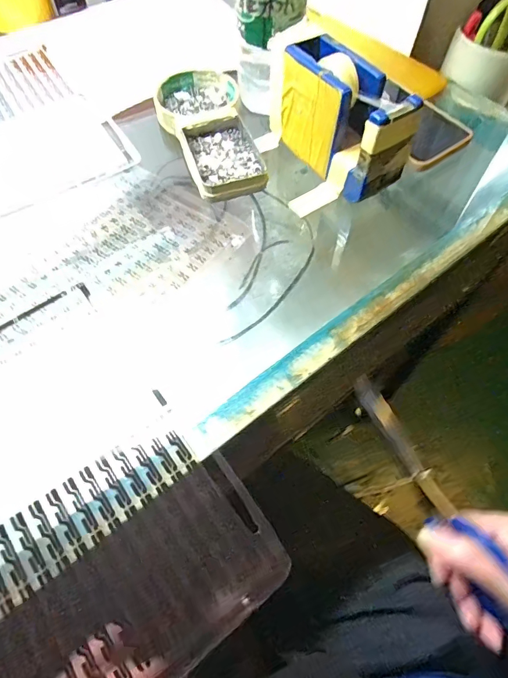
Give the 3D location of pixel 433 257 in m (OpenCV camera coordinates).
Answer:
(0.141, -0.064, 0.322)

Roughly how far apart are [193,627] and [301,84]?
1.232ft

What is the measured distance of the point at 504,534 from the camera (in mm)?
261

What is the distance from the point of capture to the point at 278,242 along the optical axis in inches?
21.16

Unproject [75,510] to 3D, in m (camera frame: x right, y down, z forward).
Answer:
(-0.100, 0.096, 0.229)

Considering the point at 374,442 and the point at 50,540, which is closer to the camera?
the point at 50,540

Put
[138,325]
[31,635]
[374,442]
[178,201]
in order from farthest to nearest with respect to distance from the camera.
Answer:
[374,442] > [178,201] > [138,325] > [31,635]

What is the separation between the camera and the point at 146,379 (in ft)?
0.88

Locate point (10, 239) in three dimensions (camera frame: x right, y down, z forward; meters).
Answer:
(-0.196, -0.080, 0.329)

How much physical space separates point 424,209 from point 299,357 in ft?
1.45

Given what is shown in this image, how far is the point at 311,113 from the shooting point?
0.33 m

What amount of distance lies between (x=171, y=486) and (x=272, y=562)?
7.1 centimetres

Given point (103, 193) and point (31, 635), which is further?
point (103, 193)

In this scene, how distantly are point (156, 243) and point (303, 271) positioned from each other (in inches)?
9.16

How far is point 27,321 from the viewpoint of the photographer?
29.0cm

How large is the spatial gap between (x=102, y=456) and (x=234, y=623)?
0.385 feet

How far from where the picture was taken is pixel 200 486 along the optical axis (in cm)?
23.7

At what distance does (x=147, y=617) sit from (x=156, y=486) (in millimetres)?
64

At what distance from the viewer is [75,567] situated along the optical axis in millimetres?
217

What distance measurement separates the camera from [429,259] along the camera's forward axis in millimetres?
322

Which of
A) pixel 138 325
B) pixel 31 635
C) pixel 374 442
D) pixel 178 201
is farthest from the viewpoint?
pixel 374 442

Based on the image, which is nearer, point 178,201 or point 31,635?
point 31,635

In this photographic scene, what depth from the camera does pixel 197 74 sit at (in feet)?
1.35
